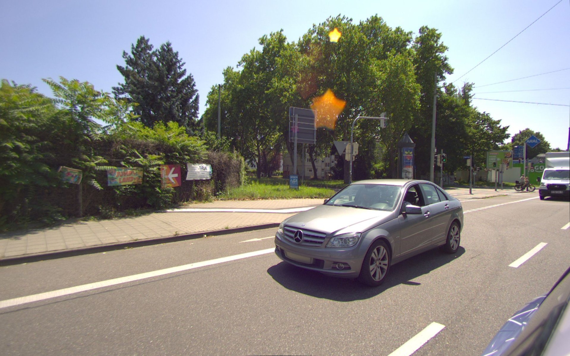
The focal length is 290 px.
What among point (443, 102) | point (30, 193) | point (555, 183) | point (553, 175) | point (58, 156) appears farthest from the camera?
point (443, 102)

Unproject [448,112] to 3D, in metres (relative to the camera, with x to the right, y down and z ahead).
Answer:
(25.89, -9.21, 45.55)

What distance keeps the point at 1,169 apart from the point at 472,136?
174 feet

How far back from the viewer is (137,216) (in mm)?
9312

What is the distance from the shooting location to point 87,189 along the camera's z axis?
8641 millimetres

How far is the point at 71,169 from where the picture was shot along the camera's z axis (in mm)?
8031

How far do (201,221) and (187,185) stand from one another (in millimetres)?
4397

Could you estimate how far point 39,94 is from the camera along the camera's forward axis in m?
8.65

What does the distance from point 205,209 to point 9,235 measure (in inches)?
221

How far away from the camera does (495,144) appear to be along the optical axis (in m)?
51.5

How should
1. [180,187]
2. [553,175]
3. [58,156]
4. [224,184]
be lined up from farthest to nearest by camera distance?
[553,175]
[224,184]
[180,187]
[58,156]

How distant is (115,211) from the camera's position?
9343mm

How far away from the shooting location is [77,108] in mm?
8063

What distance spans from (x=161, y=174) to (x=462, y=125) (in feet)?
159

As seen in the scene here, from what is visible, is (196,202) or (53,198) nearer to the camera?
(53,198)

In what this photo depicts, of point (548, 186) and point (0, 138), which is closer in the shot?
point (0, 138)

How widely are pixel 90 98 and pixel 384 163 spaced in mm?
73157

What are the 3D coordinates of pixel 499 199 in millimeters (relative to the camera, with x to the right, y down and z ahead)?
(14546, 1579, 19655)

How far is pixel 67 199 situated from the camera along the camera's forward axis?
8164 millimetres

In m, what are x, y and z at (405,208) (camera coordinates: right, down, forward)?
(2.02, 0.53, 4.81)

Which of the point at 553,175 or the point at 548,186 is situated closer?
the point at 548,186

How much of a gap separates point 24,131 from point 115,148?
103 inches

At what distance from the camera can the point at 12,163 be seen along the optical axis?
264 inches
